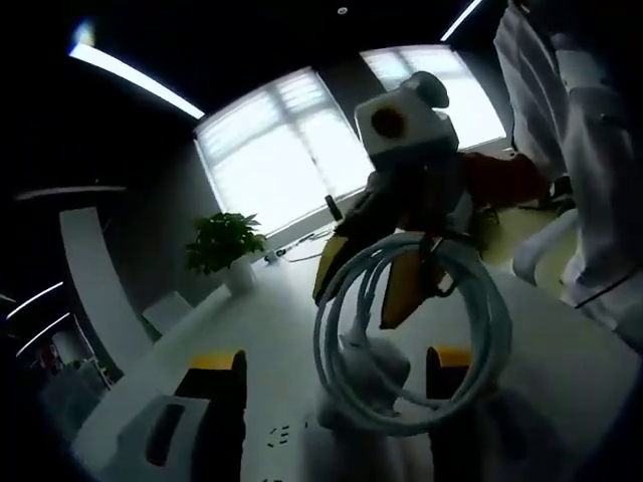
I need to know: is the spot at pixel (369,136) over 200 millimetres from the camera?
no
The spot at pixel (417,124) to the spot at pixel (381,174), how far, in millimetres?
61
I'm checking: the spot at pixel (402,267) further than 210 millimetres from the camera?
no
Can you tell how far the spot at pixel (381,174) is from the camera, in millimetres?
179
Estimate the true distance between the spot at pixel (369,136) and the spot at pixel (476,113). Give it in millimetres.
3174
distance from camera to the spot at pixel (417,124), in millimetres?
126
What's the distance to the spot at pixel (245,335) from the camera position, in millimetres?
369
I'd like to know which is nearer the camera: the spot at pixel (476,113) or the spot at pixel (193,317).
spot at pixel (193,317)
